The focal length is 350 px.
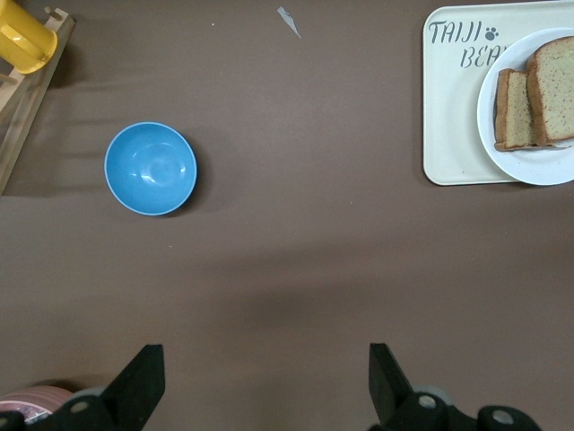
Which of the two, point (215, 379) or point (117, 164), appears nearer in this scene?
point (117, 164)

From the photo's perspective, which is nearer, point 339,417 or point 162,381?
point 162,381

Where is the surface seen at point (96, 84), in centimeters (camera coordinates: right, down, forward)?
(-30.3, -21.0, 53.9)

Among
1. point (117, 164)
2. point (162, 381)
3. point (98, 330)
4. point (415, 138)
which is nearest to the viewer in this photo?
point (162, 381)

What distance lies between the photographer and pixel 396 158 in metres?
0.551

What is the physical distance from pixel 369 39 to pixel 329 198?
25.1cm

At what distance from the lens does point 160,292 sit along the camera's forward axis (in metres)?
0.579

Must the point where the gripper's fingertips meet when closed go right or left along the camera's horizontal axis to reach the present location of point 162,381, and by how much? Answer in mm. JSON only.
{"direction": "left", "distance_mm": 46}

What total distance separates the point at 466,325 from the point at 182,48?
64.1cm

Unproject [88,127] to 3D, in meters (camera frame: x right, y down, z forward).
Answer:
(-0.320, -0.147, 0.547)

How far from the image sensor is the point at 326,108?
54.2 cm

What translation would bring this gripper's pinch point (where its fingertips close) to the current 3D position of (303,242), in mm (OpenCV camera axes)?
(33, -24, 403)

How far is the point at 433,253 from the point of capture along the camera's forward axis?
1.862ft

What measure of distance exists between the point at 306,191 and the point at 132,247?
0.984ft

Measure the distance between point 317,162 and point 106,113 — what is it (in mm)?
342

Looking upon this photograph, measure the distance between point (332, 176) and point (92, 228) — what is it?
0.400 meters

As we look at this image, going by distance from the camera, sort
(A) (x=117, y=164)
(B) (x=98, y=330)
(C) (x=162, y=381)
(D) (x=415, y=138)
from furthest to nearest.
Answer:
(B) (x=98, y=330)
(D) (x=415, y=138)
(A) (x=117, y=164)
(C) (x=162, y=381)

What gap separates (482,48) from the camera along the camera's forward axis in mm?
533

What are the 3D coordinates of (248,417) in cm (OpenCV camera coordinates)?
(-7.2, 34.6, 60.6)

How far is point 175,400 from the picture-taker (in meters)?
0.603

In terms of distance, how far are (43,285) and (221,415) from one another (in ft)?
1.230

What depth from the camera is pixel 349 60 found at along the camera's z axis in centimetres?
53.3

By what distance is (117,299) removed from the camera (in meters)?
0.581

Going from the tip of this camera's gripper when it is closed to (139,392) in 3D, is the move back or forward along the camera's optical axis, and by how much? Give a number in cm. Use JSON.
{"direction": "back", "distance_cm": 3.8}

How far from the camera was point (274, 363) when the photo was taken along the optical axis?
0.593m

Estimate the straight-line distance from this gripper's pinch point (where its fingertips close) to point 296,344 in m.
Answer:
0.450
